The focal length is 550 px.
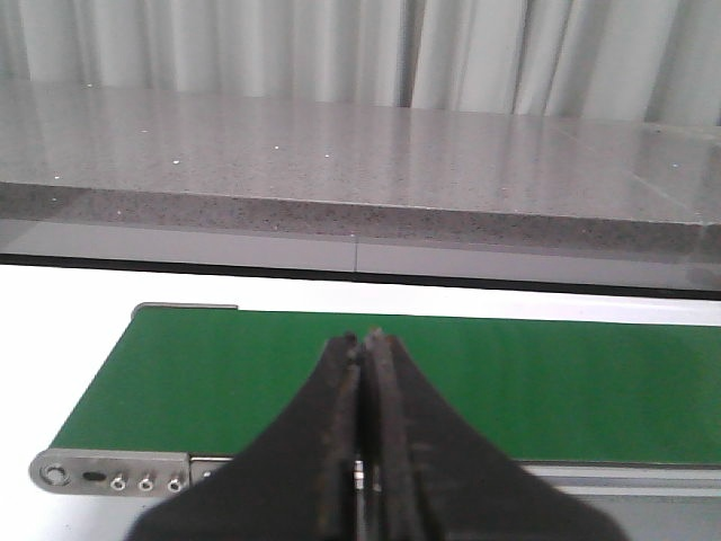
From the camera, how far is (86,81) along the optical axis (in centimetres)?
106.4

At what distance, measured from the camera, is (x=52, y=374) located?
1.490 ft

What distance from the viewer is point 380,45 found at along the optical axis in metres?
1.00

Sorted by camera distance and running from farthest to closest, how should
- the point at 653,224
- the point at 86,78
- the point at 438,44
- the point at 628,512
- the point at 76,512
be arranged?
the point at 86,78
the point at 438,44
the point at 653,224
the point at 628,512
the point at 76,512

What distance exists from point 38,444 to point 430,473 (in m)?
0.41

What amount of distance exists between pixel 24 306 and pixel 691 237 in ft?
2.27

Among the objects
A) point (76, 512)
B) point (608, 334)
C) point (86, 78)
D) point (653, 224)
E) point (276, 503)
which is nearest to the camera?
point (276, 503)

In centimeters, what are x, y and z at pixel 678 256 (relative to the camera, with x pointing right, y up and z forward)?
(35.0, -1.2, 61.5)

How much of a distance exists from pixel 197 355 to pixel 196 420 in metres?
0.07

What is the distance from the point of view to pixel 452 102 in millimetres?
1045

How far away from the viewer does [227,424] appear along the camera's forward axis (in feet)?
1.03

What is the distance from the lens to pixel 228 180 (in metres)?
0.62

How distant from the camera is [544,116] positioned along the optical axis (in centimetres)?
104.6

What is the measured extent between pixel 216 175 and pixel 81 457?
402 millimetres

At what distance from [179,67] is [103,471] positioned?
2.937ft

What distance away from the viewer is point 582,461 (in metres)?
0.30

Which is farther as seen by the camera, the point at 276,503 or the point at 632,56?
the point at 632,56

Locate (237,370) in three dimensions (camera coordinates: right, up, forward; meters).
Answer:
(-0.081, -0.081, 0.362)

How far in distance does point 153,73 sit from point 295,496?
1.12m

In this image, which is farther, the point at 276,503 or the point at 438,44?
the point at 438,44

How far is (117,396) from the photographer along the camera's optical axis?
333 millimetres

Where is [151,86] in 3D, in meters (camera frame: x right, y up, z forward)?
(-0.407, 0.309, 1.079)

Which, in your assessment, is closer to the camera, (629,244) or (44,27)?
(629,244)
